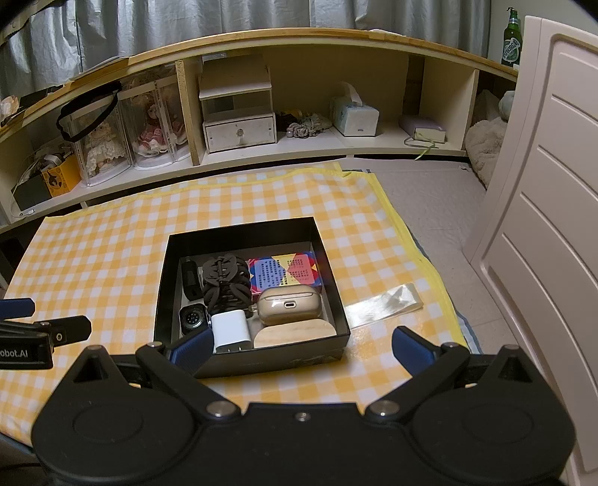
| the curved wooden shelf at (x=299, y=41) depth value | 41.7 cm |
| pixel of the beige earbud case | (x=290, y=305) |
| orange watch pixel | no orange watch in this image |
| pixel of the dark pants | can't see any dark pants |
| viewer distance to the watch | 31.7 cm |
